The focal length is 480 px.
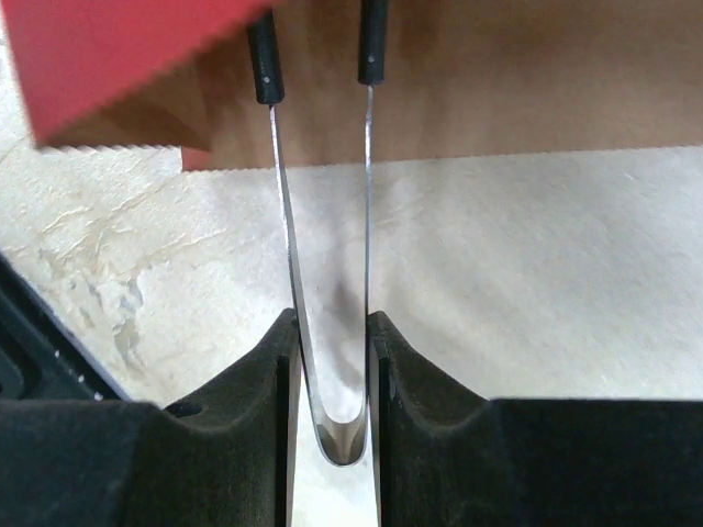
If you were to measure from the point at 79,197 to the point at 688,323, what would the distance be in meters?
0.218

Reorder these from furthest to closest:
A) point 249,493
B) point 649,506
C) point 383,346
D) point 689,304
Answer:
point 689,304 > point 383,346 > point 249,493 > point 649,506

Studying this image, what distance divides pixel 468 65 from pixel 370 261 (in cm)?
6.9

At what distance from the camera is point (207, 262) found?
0.176m

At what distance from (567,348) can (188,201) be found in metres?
0.141

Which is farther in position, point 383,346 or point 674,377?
point 674,377

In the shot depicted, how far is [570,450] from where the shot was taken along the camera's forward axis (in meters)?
0.032

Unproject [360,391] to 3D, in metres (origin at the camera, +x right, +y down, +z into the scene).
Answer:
(0.003, 0.047, 0.174)

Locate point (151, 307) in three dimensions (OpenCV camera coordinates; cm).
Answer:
(-7.9, 1.8, 18.4)

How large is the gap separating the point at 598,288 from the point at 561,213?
0.027 metres

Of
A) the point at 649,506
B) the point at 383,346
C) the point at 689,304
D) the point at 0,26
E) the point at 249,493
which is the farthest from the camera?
the point at 0,26

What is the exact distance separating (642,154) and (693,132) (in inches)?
0.55

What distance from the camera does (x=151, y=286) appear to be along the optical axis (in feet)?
0.598

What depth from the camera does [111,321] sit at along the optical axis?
0.621 ft

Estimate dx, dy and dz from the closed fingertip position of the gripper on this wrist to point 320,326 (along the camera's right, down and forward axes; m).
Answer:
(-0.006, 0.005, 0.023)

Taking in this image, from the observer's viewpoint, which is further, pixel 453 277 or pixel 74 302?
pixel 74 302

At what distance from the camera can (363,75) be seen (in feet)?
0.397

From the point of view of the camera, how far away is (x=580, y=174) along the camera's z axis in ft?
0.479

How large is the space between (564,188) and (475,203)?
0.027 m

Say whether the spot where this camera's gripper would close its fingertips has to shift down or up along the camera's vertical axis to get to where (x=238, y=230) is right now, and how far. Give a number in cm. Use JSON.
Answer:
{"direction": "up", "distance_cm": 3.0}

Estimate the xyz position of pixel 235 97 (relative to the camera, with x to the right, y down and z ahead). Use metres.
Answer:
(-0.039, -0.056, 0.158)

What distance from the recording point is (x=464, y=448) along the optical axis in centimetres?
4.4

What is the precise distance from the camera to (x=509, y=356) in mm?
161

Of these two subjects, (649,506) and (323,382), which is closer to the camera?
(649,506)

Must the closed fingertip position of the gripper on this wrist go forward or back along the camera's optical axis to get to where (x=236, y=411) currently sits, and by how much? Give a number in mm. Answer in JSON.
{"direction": "back", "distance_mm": 77}

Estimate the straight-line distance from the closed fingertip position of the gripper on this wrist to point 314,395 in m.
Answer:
0.042

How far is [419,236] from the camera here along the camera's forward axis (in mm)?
159
